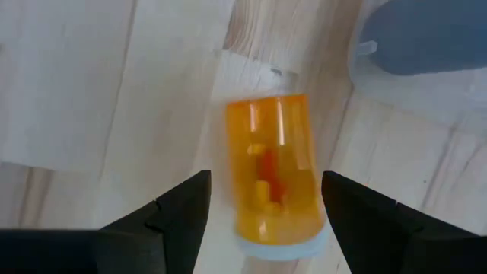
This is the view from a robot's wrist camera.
Query: Is the orange pill bottle seen at [279, 206] left or right of the gripper, and by how much in millimetres? A rough figure will do. Leave out the unit. Count left as positive.
Result: -6
Query: Range to the orange pill bottle seen at [279, 206] in millimetres? A rough figure will do. Leave out the unit.
Result: 116
